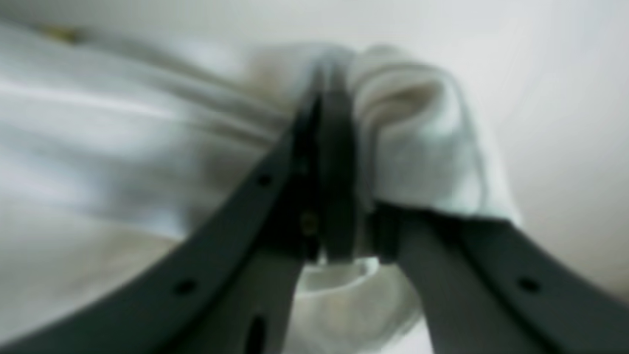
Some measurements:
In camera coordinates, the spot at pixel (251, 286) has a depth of 72 mm.
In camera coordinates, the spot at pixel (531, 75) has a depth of 554 mm.
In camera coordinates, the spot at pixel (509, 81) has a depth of 563 mm.
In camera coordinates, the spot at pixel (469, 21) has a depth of 490 mm.
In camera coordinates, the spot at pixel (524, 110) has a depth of 607 mm.
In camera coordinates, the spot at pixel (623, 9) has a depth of 462 mm.
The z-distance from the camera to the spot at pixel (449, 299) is 77 mm.
